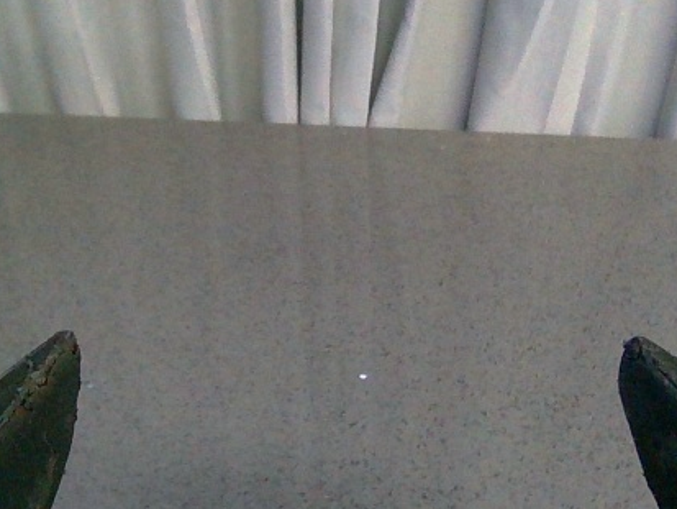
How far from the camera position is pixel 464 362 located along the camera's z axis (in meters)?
0.41

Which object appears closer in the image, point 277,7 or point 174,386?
point 174,386

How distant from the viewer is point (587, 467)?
1.151 ft

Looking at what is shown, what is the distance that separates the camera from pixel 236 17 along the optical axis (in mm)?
632

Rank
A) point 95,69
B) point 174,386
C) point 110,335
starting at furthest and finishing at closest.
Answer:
point 95,69, point 110,335, point 174,386

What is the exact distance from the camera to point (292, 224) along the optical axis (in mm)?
525

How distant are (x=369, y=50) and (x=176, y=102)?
0.22 metres

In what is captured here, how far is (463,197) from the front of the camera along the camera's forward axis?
555 millimetres

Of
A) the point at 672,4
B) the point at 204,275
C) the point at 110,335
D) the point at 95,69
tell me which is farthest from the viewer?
the point at 95,69

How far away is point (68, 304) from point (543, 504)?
32.1cm

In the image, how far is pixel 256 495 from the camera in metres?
0.33

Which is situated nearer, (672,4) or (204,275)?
(204,275)

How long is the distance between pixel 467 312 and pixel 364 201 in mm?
151

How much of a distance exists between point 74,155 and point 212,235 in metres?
0.21

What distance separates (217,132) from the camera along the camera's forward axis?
654mm

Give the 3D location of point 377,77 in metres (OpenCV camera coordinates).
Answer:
(0.038, -0.173, 0.635)

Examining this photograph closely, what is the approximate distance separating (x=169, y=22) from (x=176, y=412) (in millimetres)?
412

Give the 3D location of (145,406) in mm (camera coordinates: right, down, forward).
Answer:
(-112, 87, 375)

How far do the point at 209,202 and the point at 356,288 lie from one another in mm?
166

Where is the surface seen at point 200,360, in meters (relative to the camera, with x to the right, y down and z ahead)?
(-0.086, 0.065, 0.405)

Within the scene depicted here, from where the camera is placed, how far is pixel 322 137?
64.3cm

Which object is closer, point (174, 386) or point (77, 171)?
point (174, 386)

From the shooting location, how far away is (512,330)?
0.43 meters
